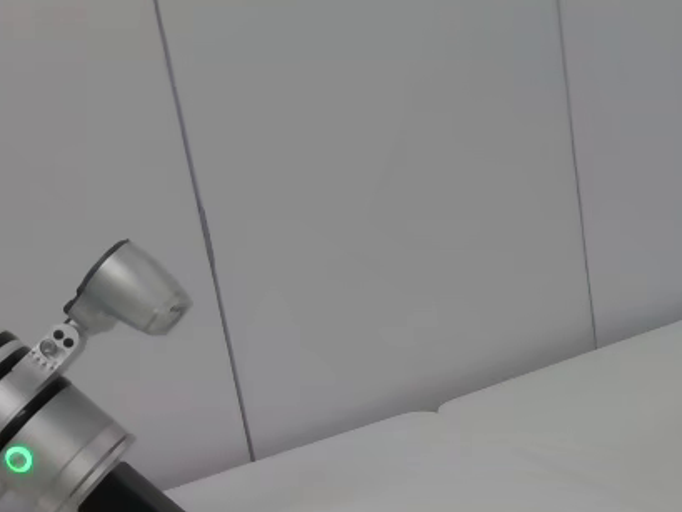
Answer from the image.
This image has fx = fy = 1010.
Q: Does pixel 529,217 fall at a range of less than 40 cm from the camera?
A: no
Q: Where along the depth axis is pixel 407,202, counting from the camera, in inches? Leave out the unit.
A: 36.4
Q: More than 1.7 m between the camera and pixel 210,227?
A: no
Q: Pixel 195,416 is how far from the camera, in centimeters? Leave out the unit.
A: 86.8
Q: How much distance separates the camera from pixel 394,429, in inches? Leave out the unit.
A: 35.8
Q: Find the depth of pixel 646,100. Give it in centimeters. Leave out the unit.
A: 102.8
